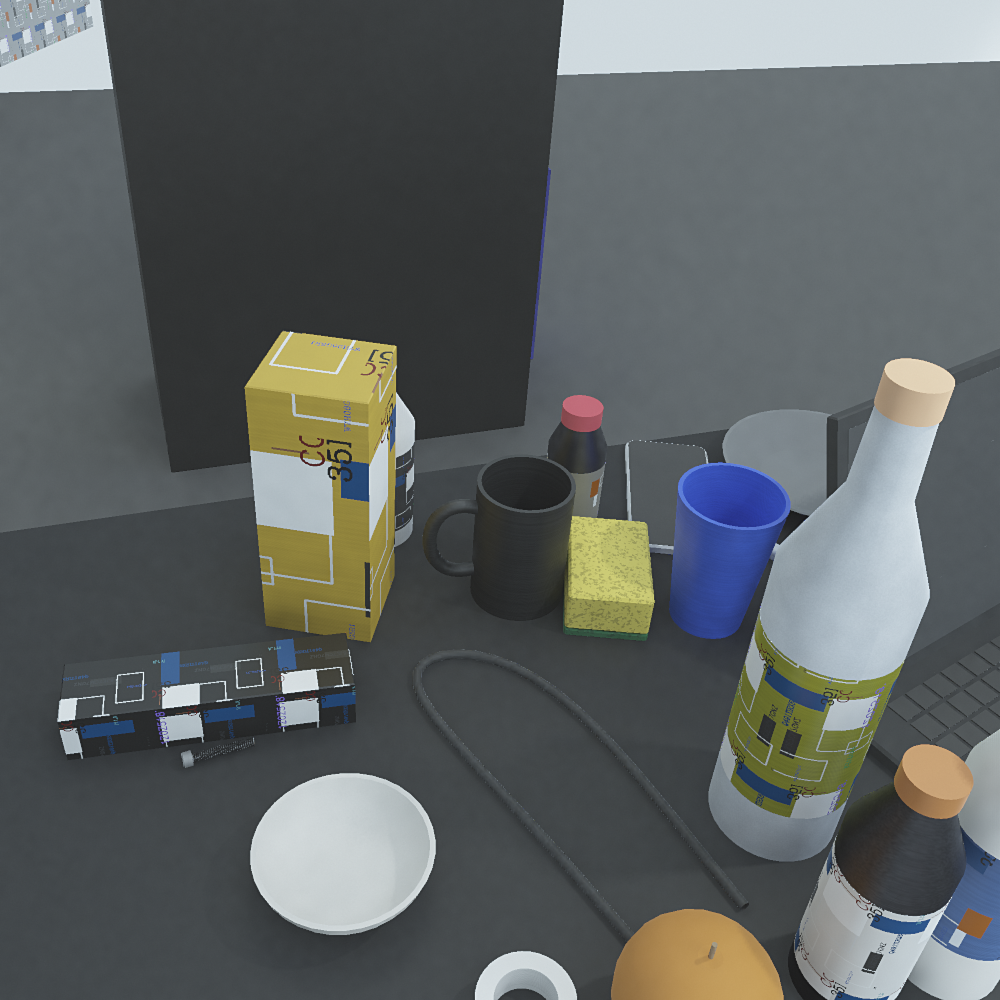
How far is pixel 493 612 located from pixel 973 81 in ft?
18.958

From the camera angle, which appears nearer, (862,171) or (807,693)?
(807,693)

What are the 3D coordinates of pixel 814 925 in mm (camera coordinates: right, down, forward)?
(156, 211, 536)

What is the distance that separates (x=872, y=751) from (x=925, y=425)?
0.964 feet

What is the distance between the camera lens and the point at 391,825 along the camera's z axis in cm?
61.3

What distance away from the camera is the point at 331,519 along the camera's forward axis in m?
0.682

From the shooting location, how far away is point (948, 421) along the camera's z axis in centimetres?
69.1

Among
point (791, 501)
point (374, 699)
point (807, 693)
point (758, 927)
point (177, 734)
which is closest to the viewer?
point (807, 693)

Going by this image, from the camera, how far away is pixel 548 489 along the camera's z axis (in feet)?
2.534

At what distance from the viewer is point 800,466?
94.2 cm

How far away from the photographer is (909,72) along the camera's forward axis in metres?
5.585

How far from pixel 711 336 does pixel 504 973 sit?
2751mm

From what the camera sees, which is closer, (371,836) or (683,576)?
(371,836)

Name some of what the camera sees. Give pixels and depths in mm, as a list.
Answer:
- sponge (608, 579): 754 mm
- mug (513, 538): 725 mm

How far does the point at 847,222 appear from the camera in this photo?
3892mm

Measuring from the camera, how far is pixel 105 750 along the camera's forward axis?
649 millimetres

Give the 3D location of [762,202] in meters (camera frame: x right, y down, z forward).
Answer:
(0.968, -1.097, 3.994)

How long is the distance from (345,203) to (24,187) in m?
2.012
